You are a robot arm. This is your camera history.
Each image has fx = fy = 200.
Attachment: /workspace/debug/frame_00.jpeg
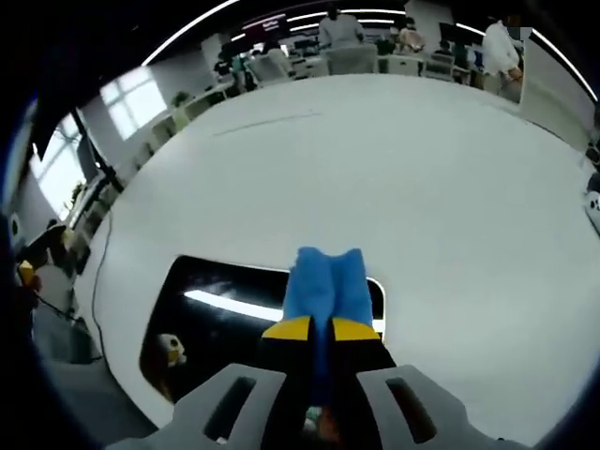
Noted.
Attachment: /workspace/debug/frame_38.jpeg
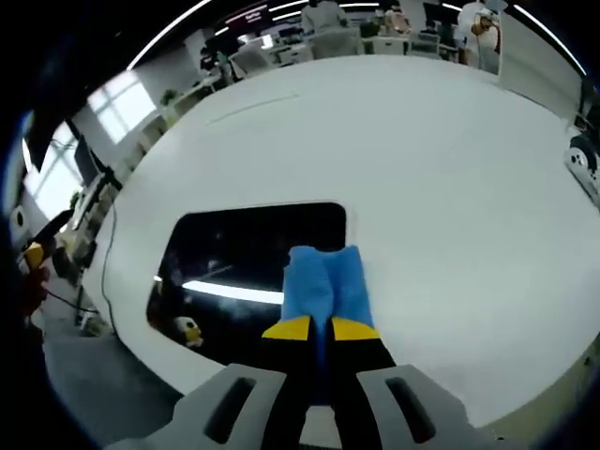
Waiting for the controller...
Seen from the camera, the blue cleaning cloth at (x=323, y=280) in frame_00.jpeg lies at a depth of 11.5cm.
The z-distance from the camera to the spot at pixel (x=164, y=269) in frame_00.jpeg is 19.7cm.
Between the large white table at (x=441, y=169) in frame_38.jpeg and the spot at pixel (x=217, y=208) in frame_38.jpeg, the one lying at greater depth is the spot at pixel (x=217, y=208) in frame_38.jpeg.
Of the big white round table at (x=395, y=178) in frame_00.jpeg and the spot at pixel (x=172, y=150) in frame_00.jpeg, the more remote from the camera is the spot at pixel (x=172, y=150) in frame_00.jpeg.
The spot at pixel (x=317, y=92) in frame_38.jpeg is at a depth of 39.3cm.
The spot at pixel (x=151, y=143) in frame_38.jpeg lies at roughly 300.4cm from the camera.
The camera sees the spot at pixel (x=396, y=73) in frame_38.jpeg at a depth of 42.0cm.
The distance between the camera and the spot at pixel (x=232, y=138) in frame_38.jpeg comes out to 34.8cm.
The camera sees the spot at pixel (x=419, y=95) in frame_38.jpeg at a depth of 30.2cm.
